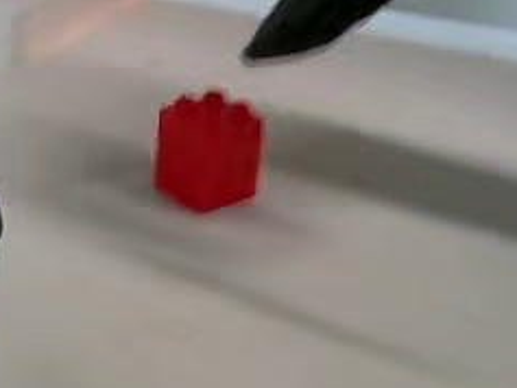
camera range to the small red studded plastic cube (metres):
0.327
the small red studded plastic cube - width (metres):
0.042
